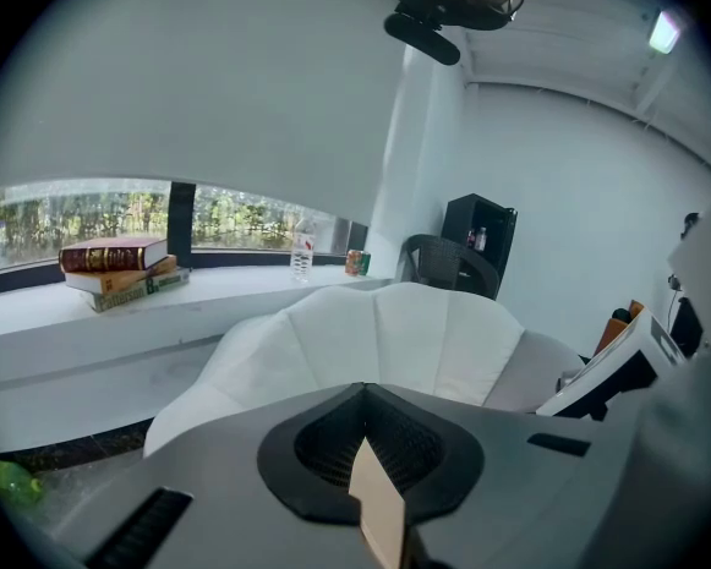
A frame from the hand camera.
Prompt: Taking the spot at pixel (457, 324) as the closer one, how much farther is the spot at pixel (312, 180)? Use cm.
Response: Around 19.0 centimeters deeper.

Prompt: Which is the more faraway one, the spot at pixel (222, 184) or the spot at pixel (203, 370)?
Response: The farther one is the spot at pixel (222, 184).

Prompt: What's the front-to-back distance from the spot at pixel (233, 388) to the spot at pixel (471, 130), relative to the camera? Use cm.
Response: The spot at pixel (471, 130) is farther by 122.6 centimeters.

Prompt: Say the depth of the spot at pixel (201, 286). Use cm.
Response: The spot at pixel (201, 286) sits about 38.2 centimeters away.

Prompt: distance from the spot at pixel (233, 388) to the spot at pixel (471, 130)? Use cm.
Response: Roughly 262.4 centimeters in a straight line.

